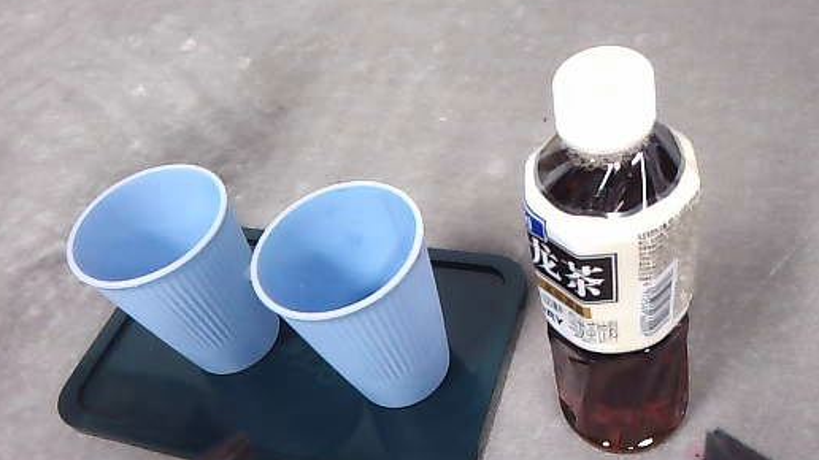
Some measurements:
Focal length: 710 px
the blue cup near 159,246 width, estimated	7.6 cm
